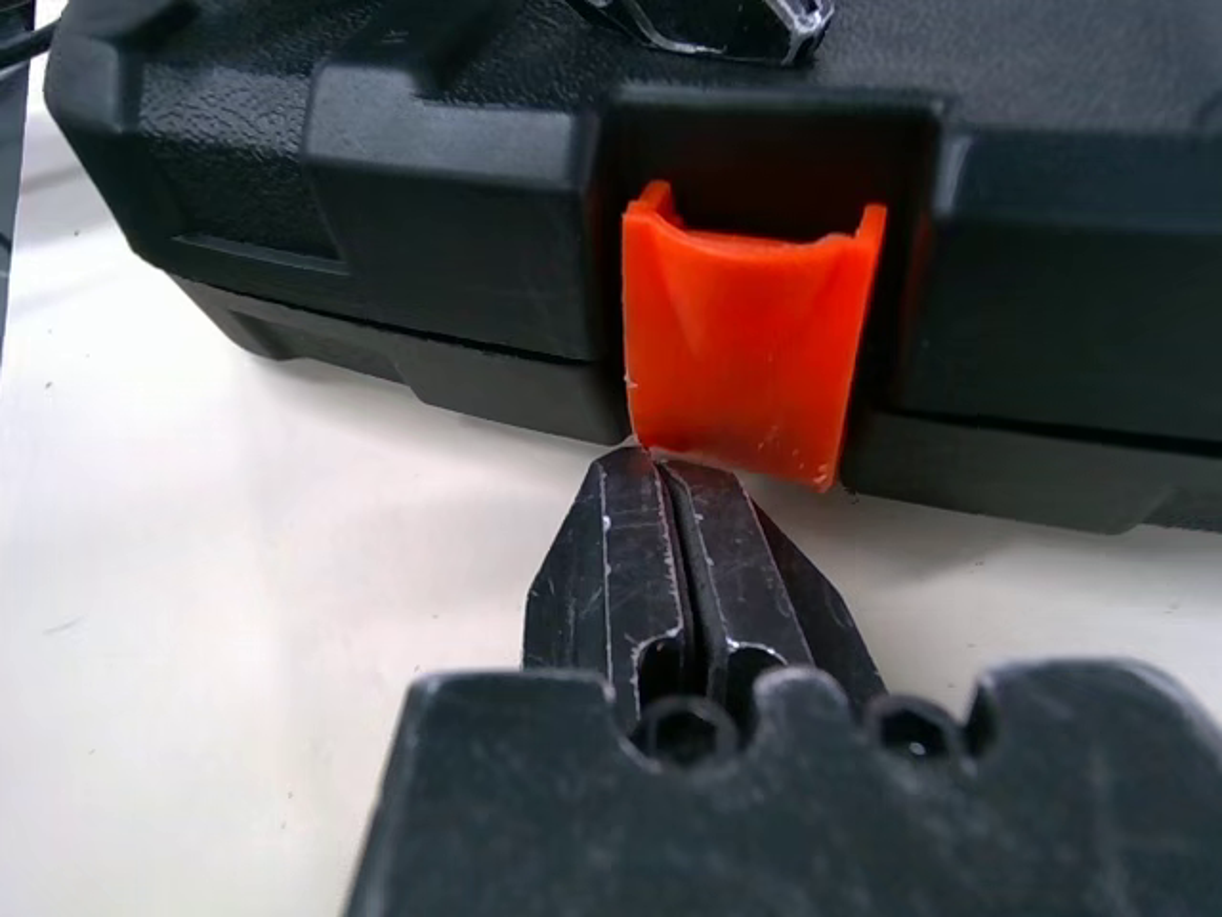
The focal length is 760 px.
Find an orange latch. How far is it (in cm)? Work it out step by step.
Location: (743, 362)
Edge pixels: (622, 300), (858, 348)
Span in pixels = √((858 - 622)² + (348 - 300)²) = 241 px
Real span ≈ 2.7 cm
Depth = focal length × real span / span in pixels = 760 × 2.7 / 241 = 8.5 cm
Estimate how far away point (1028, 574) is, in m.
0.104
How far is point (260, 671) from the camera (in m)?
0.120
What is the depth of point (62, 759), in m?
0.116
